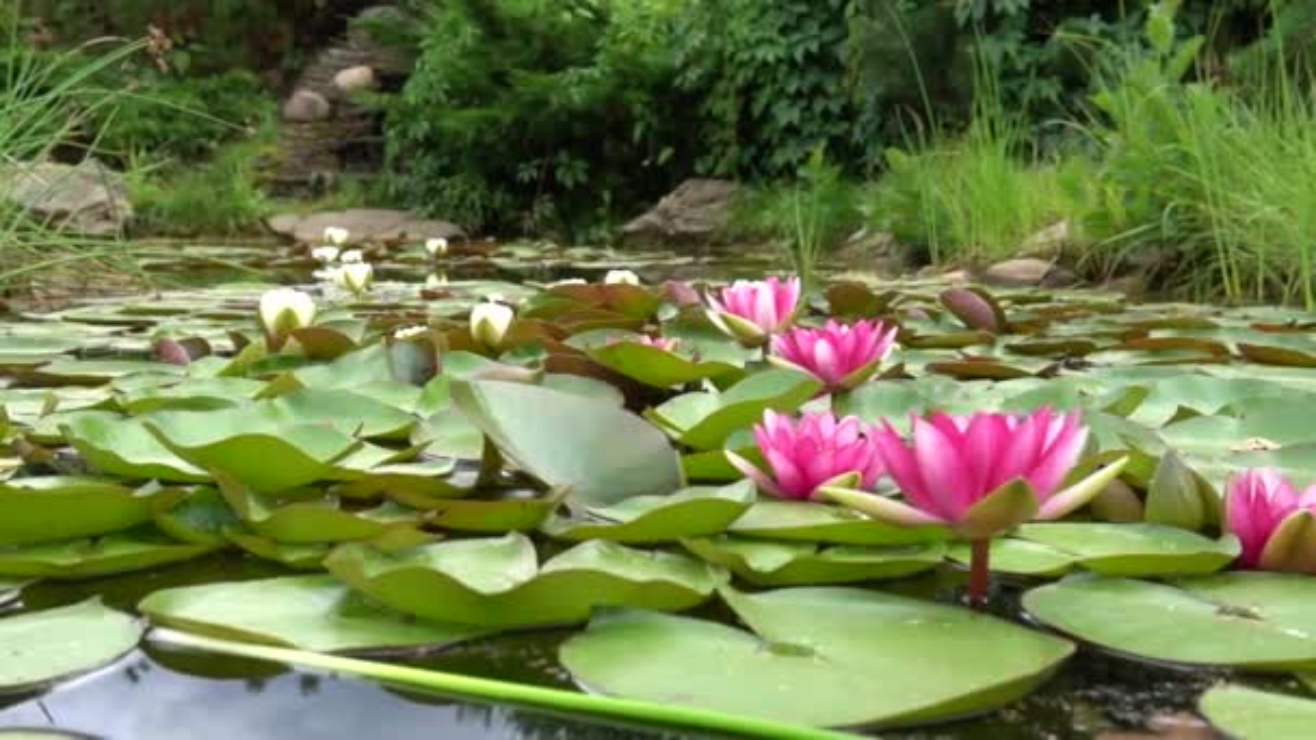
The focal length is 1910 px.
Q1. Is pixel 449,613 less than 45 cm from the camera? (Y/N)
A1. N

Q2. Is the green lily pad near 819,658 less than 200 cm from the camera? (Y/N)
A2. Y

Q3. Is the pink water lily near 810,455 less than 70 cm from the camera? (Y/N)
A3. N

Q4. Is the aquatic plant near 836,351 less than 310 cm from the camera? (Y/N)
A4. Y

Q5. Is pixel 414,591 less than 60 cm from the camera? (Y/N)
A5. N

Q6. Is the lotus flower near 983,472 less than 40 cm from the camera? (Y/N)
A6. N

